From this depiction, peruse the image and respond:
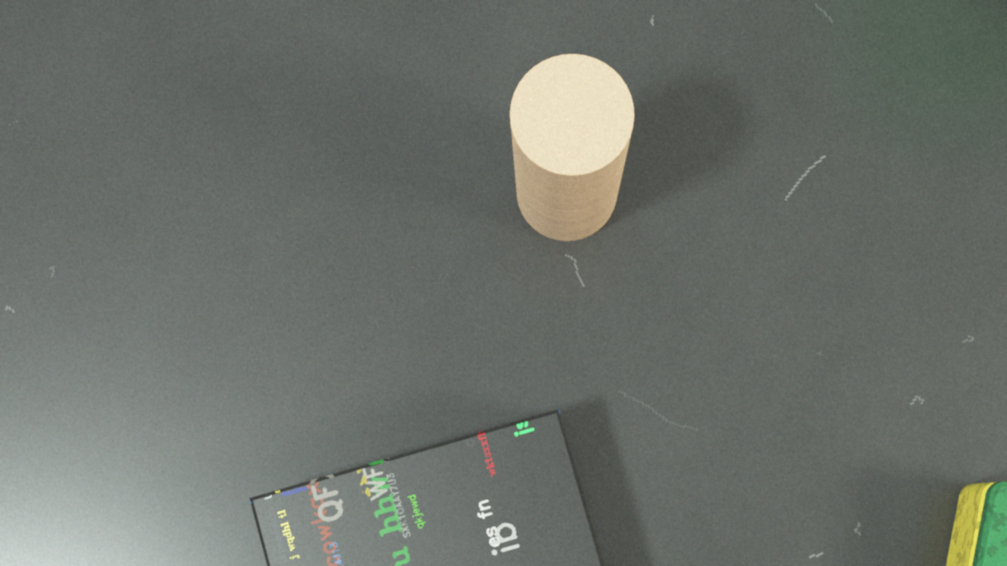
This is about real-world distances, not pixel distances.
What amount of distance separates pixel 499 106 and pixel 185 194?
0.078 m

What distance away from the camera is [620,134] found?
1.098 ft

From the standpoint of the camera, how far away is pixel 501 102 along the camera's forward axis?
0.418 metres

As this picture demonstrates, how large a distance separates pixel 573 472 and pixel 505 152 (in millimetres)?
83

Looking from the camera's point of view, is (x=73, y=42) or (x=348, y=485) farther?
(x=73, y=42)

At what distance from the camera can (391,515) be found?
1.237ft

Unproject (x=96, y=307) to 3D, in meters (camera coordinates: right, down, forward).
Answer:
(-0.096, 0.006, 0.414)

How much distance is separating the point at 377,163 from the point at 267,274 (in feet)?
0.122

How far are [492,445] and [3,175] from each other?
0.138 m

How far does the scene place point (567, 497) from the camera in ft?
1.236

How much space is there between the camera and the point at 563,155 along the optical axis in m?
0.335

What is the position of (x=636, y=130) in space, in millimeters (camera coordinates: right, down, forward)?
(31, -36, 416)

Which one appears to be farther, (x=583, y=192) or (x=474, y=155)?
(x=474, y=155)

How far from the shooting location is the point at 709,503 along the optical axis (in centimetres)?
40.4

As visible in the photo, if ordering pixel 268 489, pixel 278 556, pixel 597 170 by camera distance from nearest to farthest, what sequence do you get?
pixel 597 170 → pixel 278 556 → pixel 268 489

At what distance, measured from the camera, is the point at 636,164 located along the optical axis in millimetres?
415

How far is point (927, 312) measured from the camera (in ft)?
1.342
